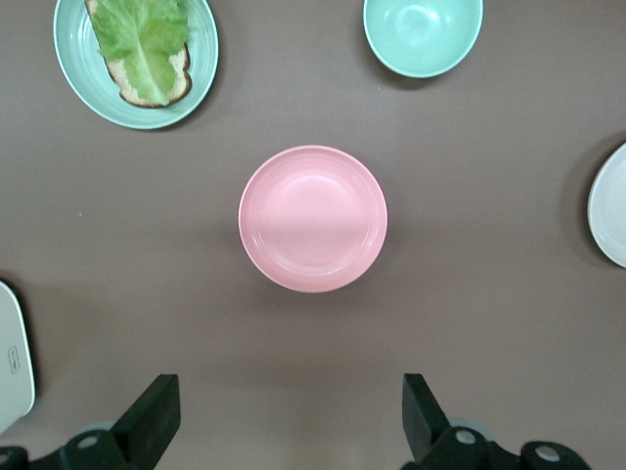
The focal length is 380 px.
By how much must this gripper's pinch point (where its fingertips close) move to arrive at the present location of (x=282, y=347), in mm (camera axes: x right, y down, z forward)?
(-41, 100, 406)

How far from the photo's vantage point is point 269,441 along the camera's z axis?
607 mm

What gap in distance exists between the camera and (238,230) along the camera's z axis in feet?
1.750

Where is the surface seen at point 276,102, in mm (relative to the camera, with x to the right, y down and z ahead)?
(-52, -179, 495)

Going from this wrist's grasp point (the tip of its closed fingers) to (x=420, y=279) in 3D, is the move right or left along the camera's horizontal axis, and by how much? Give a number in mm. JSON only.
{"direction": "right", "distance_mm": 160}

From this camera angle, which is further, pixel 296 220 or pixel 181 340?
pixel 181 340

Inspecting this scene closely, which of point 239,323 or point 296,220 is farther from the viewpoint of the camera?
point 239,323

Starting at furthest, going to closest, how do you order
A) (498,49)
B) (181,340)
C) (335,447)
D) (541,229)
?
(335,447)
(181,340)
(541,229)
(498,49)

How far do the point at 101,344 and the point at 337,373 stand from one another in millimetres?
363

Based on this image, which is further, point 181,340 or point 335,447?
point 335,447

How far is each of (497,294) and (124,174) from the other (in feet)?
1.814

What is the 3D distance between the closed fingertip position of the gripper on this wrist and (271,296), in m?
0.394

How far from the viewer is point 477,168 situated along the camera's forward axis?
51.0 centimetres

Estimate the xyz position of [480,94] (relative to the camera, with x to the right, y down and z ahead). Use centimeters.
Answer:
(21.4, -18.8, 48.9)

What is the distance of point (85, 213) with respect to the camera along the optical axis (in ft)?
1.734

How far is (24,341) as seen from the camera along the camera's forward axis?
21.96 inches

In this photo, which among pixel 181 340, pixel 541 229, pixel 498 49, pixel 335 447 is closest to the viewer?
pixel 498 49

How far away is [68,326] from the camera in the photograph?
567 mm

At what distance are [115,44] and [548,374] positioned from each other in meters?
0.754

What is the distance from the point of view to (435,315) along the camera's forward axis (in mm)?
557

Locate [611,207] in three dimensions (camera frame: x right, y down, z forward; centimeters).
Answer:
(39.9, -4.3, 50.7)

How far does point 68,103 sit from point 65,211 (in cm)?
14.6

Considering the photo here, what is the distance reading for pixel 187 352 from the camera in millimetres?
574

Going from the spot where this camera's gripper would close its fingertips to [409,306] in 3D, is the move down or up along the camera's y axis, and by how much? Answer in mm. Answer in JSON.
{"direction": "down", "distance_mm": 37}

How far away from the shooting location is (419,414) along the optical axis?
0.403ft

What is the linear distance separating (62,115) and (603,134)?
28.31 inches

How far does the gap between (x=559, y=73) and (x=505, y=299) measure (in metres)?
0.309
